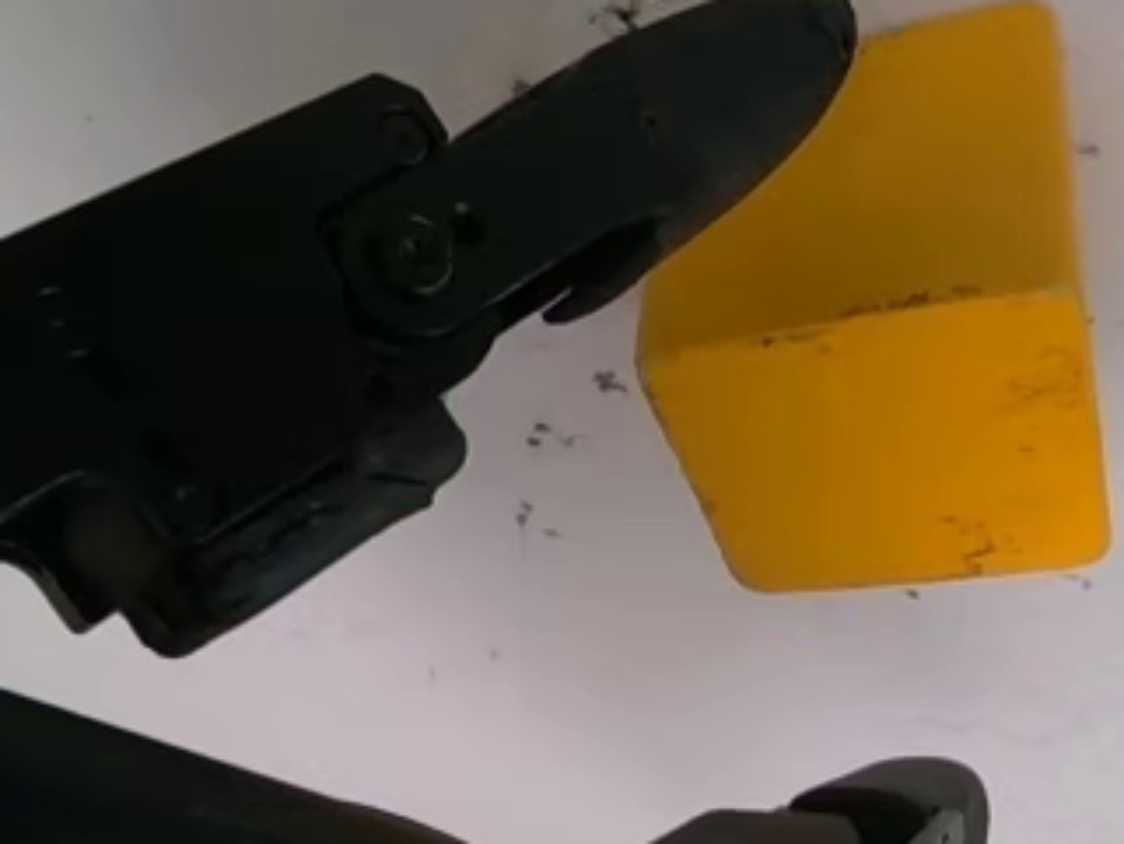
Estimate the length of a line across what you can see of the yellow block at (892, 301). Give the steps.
Real span ~ 4.5 cm
Endpoints: (638, 328), (1081, 281)
Apparent span = sqrt((1081 - 638)**2 + (328 - 281)**2) = 445 px
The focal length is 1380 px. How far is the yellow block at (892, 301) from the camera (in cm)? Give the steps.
Distance from the camera = focal length * real span / apparent span = 1380 * 4.5 / 445 = 14.0 cm
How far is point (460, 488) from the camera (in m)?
0.251
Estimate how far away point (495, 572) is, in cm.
27.2
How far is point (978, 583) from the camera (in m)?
0.254
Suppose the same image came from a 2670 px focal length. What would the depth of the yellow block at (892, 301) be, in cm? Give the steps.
Distance from the camera = focal length * real span / apparent span = 2670 * 4.5 / 445 = 27.0 cm
